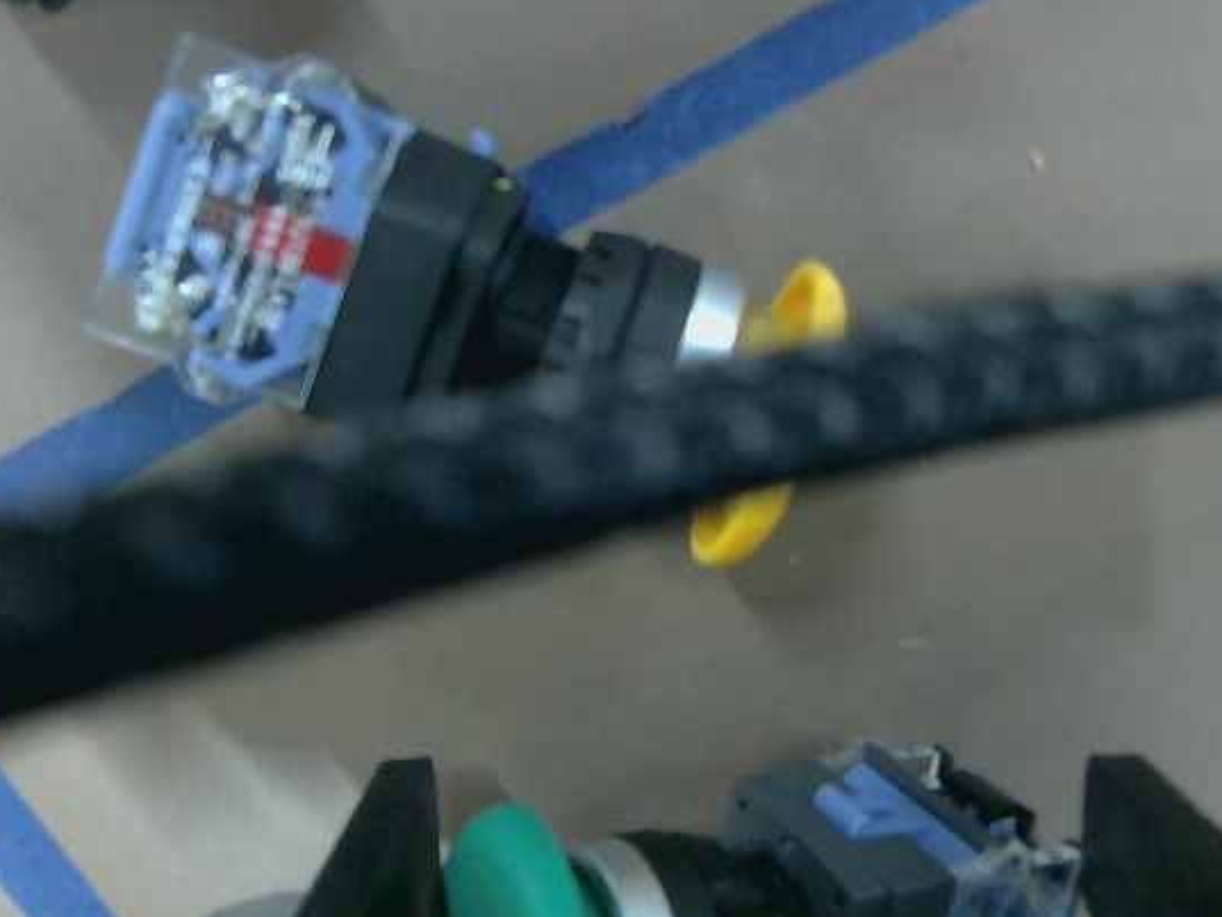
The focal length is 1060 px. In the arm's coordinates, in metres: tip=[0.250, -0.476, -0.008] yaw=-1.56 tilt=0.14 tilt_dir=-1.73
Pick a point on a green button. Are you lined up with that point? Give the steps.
Green button: at (617, 886)
Going straight down, the gripper lands at: (750, 778)
Error right in the picture: about -0.023 m
Error up in the picture: about 0.009 m, after correcting for the viewing angle (in raw pixels, the point is below the landing spot)
Picture right, in the arm's axes = (cos(yaw), sin(yaw)) = (cos(-1.56), sin(-1.56)) = (0.011, -1.000)
Picture up, in the arm's axes = (-sin(yaw), cos(yaw)) = (1.000, 0.011)
Move = error right * picture right + error up * picture up = -0.023 * (0.011, -1.000) + 0.009 * (1.000, 0.011) = (0.009, 0.023) m
New position = tip + move = (0.250, -0.476) + (0.009, 0.023) = (0.259, -0.453) m
Length of the move = sqrt(0.009^2 + 0.023^2) = 0.025 m
Lined up (within 0.02 m)? 0.025 >= 0.02, so no
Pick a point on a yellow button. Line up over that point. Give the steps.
Yellow button: at (367, 283)
Going straight down, the gripper lands at: (750, 778)
Error right in the picture: about -0.047 m
Error up in the picture: about 0.078 m
Picture right, in the arm's axes = (cos(yaw), sin(yaw)) = (cos(-1.56), sin(-1.56)) = (0.011, -1.000)
Picture up, in the arm's axes = (-sin(yaw), cos(yaw)) = (1.000, 0.011)
Move = error right * picture right + error up * picture up = -0.047 * (0.011, -1.000) + 0.078 * (1.000, 0.011) = (0.077, 0.048) m
New position = tip + move = (0.250, -0.476) + (0.077, 0.048) = (0.327, -0.428) m
Length of the move = sqrt(0.077^2 + 0.048^2) = 0.091 m
Already lined up (within 0.02 m)? 0.091 >= 0.02, so no
